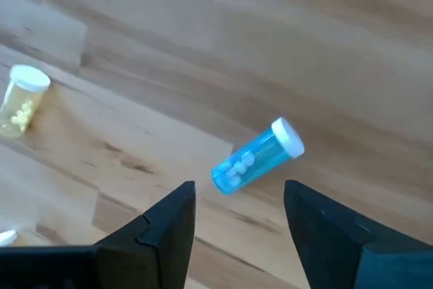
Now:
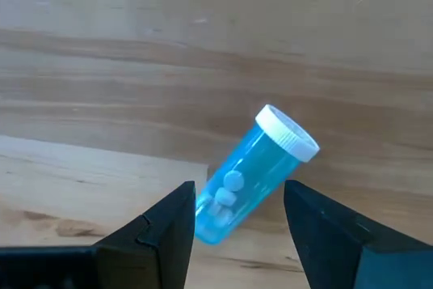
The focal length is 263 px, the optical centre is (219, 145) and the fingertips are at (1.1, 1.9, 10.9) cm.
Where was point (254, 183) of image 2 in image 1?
[259, 162]
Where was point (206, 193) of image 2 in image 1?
[228, 162]
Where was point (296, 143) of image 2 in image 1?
[291, 146]
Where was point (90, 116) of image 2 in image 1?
[164, 92]
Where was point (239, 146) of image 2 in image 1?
[256, 138]
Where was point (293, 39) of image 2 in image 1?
[304, 80]
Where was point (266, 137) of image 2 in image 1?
[274, 138]
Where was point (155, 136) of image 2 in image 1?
[202, 115]
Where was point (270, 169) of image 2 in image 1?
[272, 157]
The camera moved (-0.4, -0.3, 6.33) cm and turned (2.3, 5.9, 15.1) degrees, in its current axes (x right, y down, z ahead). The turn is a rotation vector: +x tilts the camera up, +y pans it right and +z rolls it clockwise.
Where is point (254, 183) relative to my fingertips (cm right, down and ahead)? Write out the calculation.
Same point in image 1: (259, 162)
Lens distortion: small
With the camera's turn undone = (259, 162) rotated by (-2.3, -5.9, -15.1) degrees = (236, 165)
Shift in x = 236 − 254 = -18 px
Pixels from centre = 236 − 219 = 17 px
Depth = (focal length × move right − pixels from centre × move ahead) / shift = (263 × (-0.4) − 17 × 6.33) / (-18) = (-105.2 − 107.61) / (-18) = -212.81 / (-18) = 11.8 cm
Right of the camera = (x − centre x) × depth / focal length = (254 − 219) × 11.8 / 263 = 1.6 cm
Down from the camera = (y − centre y) × depth / focal length = (183 − 145) × 11.8 / 263 = 1.7 cm
From the fingertips = (right, down, depth) − fingertips = (1.6, 1.7, 11.8) − (1.1, 1.9, 10.9) = (0.5, -0.2, 0.9) cm
Is that point where the fingertips would close? maybe
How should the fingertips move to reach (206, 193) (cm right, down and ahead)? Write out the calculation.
Same point in image 1: (228, 162)
Lens distortion: small, but the shift is too small to rely on once the turn is undone
Depth by eye ≈ 11.8 cm
Right of the camera = (x − centre x) × depth / focal length = (206 − 219) × 11.8 / 263 = -0.6 cm
Down from the camera = (y − centre y) × depth / focal length = (193 − 145) × 11.8 / 263 = 2.2 cm
From the fingertips = (right, down, depth) − fingertips = (-0.6, 2.2, 11.8) − (1.1, 1.9, 10.9) = (-1.7, 0.3, 0.9) cm
Is that point where the fingertips would close? maybe
